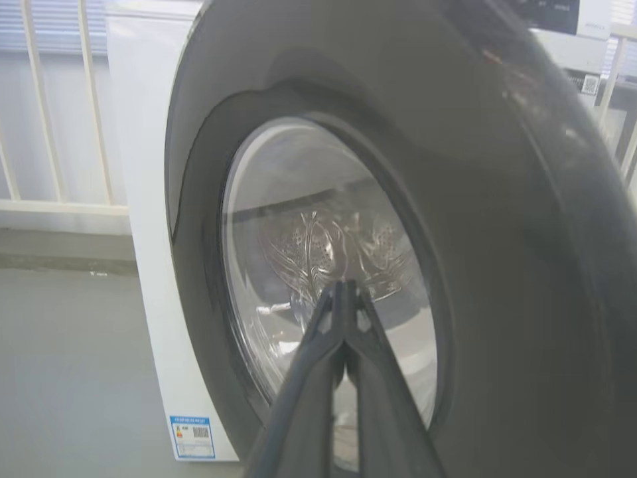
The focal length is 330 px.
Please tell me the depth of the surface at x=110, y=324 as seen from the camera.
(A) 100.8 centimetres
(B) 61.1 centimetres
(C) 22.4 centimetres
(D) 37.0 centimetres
(A)
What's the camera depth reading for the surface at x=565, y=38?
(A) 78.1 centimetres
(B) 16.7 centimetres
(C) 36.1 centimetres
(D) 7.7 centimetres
(C)
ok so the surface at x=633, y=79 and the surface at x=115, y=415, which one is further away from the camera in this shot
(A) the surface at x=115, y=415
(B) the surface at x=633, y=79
(B)
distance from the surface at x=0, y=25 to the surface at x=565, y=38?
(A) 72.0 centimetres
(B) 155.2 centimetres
(B)
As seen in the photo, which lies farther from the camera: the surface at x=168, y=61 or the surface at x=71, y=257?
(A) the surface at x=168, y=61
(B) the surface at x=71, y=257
(B)
